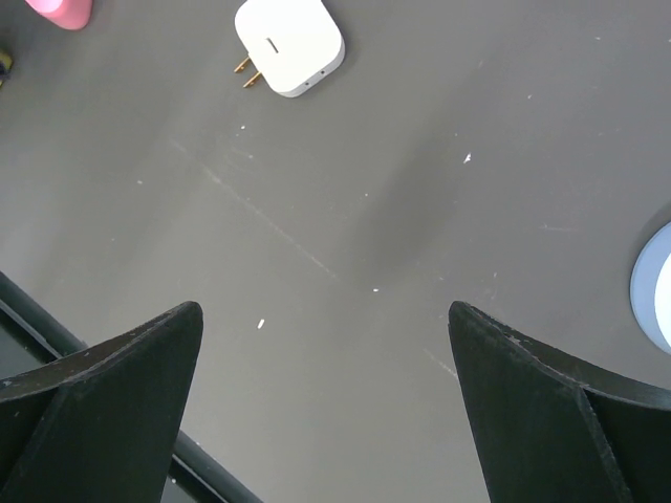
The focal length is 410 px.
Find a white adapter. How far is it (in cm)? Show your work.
Position in the image: (291, 39)
Opposite edges: (246, 48), (344, 48)
Span in pixels = 344 - 246 = 98 px
Actual span: about 6.5 cm
Depth = focal length * actual span / span in pixels = 410 * 6.5 / 98 = 27.2 cm
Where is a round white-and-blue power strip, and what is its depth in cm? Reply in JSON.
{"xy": [651, 277], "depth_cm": 23.4}
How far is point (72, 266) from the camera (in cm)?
33.3
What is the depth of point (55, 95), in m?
0.316
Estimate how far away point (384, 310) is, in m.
0.289
